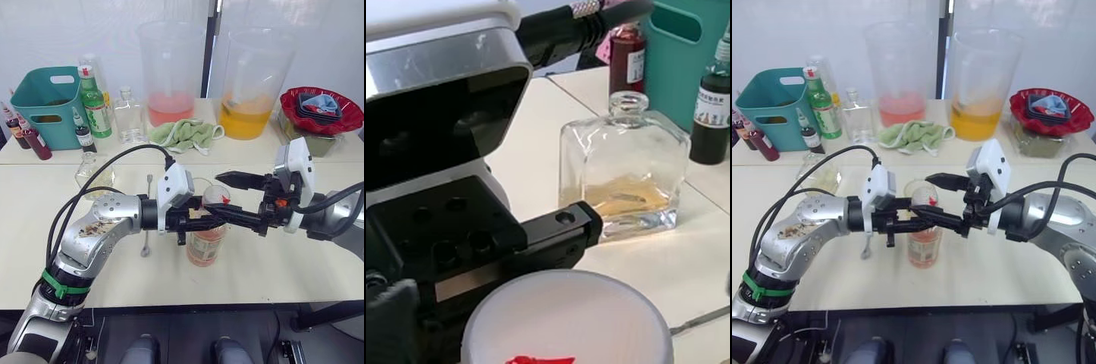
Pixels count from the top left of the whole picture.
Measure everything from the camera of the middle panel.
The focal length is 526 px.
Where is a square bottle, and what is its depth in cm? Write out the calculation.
Location: (623, 180)
Edges: (622, 240), (626, 91)
Size in pixels = sqrt((626 - 622)^2 + (240 - 91)^2) = 149 px
Actual size ≈ 11.7 cm
Depth = focal length * actual size / size in pixels = 526 * 11.7 / 149 = 41.3 cm
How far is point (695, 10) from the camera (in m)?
0.502
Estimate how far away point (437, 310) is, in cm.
13.1
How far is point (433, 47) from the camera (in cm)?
10.1
